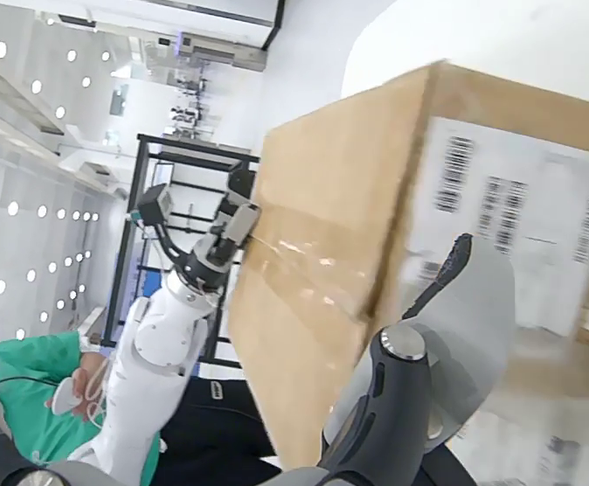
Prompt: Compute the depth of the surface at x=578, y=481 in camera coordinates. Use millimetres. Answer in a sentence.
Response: It's 256 mm away.

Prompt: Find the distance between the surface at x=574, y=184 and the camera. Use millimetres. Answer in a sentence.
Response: That's 221 mm.

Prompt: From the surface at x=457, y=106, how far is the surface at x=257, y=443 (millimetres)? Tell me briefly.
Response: Somewhere around 886 mm.

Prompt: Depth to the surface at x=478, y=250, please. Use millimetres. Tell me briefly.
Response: Looks like 106 mm.

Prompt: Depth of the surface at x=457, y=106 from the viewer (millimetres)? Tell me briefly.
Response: Close to 202 mm.

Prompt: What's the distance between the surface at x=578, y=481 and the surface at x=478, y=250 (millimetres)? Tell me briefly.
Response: About 226 mm.

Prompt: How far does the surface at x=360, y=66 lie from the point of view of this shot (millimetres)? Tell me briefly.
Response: Close to 665 mm.

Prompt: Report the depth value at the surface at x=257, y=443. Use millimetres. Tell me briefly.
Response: Estimated at 920 mm.

